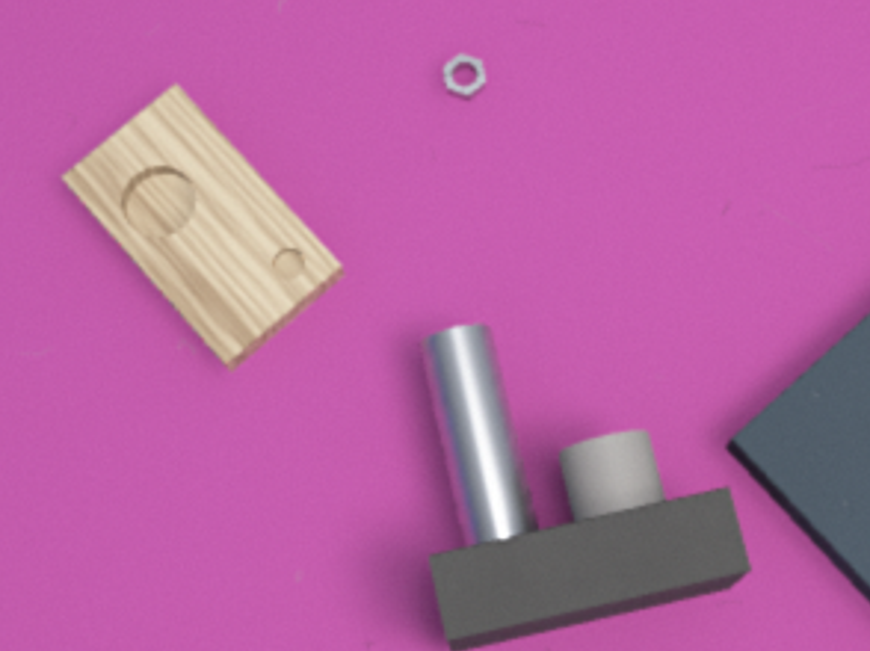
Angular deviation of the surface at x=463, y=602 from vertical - 90 deg
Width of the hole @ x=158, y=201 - 1 inch
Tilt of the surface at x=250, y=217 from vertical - 90 deg
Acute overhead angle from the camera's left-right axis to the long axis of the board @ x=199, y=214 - 48 deg
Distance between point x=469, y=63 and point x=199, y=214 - 4 inches
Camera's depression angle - 77 deg
